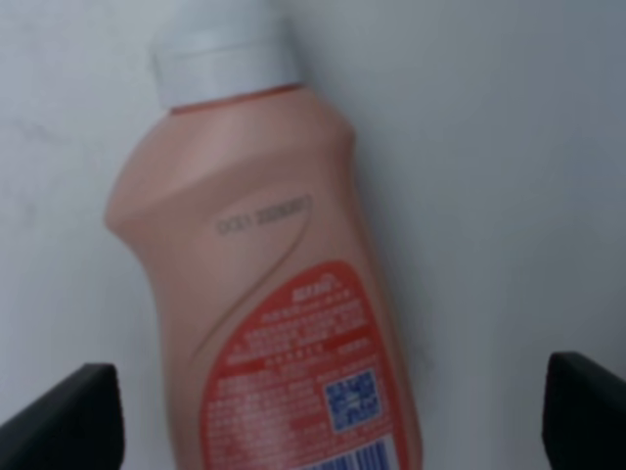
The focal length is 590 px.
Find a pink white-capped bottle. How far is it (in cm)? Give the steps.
Pixel: (265, 295)
Opposite edges: (146, 273), (364, 222)
Apparent span = √((364 − 146)² + (273 − 222)²) = 224 px
Physical span ≈ 4.5 cm
Depth = focal length × physical span ÷ apparent span = 590 × 4.5 ÷ 224 = 11.9 cm
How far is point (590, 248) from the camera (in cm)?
15.2
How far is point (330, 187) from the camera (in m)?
0.11
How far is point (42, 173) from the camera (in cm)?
12.8
